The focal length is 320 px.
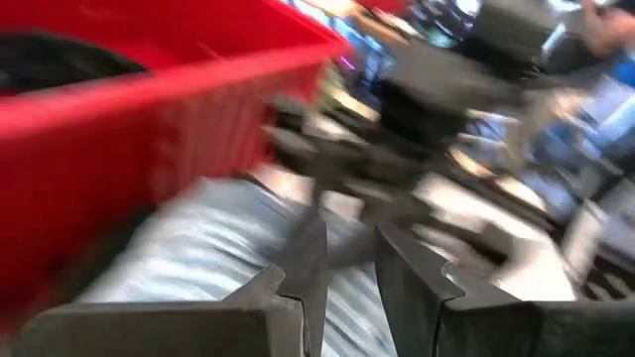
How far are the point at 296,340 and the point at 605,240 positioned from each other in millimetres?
886

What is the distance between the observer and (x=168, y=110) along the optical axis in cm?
23.9

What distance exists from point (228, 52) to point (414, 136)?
524mm

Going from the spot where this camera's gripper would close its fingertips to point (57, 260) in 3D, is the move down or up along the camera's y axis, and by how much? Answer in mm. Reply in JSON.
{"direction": "down", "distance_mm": 41}

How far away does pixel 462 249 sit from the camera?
0.184 meters

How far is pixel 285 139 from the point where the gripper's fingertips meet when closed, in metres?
0.130

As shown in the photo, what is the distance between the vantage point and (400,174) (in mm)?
198

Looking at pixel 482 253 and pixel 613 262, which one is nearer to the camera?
pixel 482 253

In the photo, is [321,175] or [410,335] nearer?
[410,335]

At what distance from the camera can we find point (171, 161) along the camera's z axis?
0.280m

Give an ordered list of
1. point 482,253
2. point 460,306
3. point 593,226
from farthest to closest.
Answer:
1. point 593,226
2. point 482,253
3. point 460,306

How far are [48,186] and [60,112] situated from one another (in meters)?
0.057

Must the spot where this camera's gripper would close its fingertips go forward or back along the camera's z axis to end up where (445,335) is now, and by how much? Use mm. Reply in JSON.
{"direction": "back", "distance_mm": 54}

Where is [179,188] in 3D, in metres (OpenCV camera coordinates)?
(-0.139, 0.007, 0.316)

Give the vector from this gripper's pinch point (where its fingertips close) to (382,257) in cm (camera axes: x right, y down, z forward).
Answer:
(0.8, 0.2, -1.8)

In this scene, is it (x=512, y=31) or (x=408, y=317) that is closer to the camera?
(x=408, y=317)

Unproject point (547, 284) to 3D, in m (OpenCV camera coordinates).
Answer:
(0.400, 0.181, 0.561)

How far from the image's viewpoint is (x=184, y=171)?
304 mm

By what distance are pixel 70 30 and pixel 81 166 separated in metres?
0.501

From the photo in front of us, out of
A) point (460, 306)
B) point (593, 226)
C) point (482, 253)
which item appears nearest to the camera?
point (460, 306)

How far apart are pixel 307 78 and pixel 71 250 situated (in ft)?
0.961

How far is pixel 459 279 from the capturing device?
0.067m

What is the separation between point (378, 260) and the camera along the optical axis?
9.4cm

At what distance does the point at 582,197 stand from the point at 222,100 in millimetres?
767

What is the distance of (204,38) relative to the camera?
62.7 centimetres

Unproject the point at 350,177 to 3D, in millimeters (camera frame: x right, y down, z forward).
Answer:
(19, -3, 198)

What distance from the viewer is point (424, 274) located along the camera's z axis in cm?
6.8
